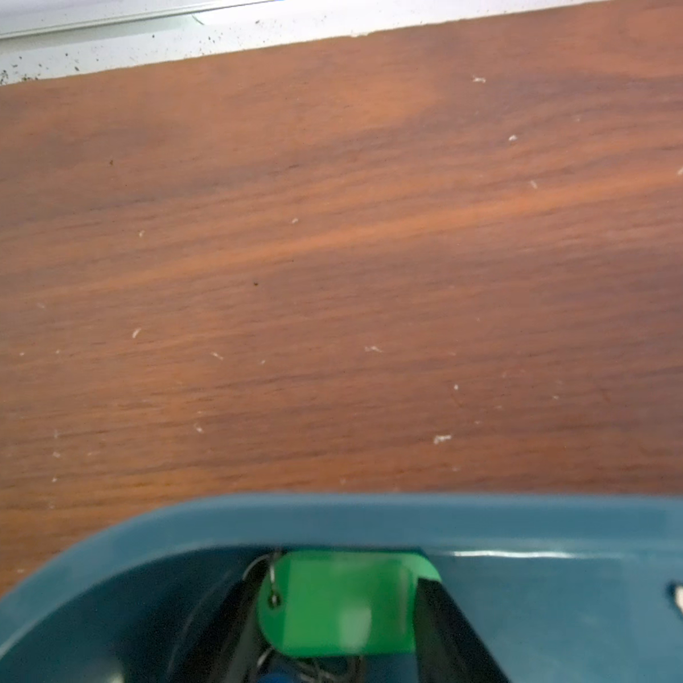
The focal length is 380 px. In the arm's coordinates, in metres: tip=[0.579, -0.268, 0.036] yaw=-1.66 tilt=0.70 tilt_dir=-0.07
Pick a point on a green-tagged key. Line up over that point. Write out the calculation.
Green-tagged key: pixel (338, 604)
Going straight down, the gripper lands at: (330, 586)
Error right in the picture: about 0.002 m
Error up in the picture: about 0.001 m
Picture right, in the arm's axes = (cos(yaw), sin(yaw)) = (cos(-1.66), sin(-1.66)) = (-0.089, -0.996)
Picture up, in the arm's axes = (-sin(yaw), cos(yaw)) = (0.996, -0.089)
Move = error right * picture right + error up * picture up = 0.002 * (-0.089, -0.996) + 0.001 * (0.996, -0.089) = (0.001, -0.002) m
Goal = tip + move = (0.579, -0.268) + (0.001, -0.002) = (0.580, -0.270) m
Length of the move = sqrt(0.001^2 + (-0.002)^2) = 0.002 m
Lined up before the move (within 0.02 m)? 0.002 < 0.02, so yes
